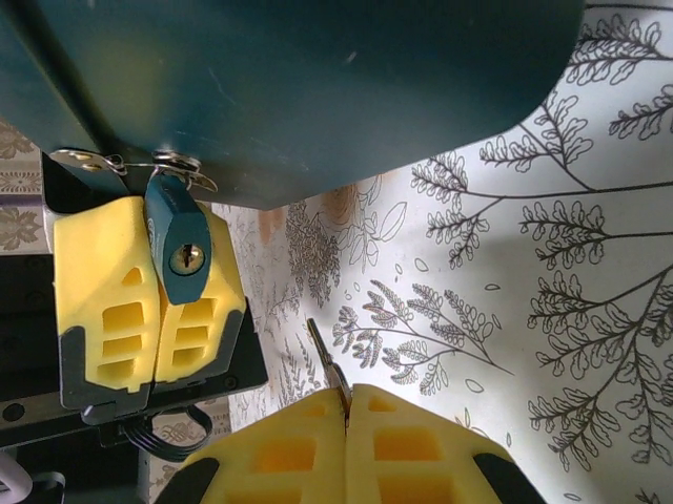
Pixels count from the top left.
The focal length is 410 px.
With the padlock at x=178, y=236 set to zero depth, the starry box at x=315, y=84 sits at -1.6 in.
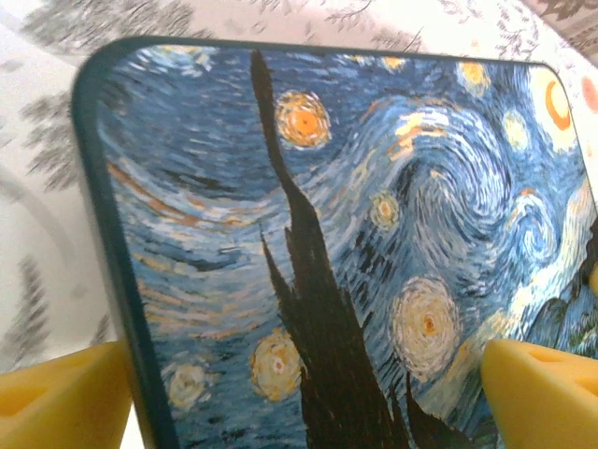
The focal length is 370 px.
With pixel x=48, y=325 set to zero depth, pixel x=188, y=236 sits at -1.7 in.
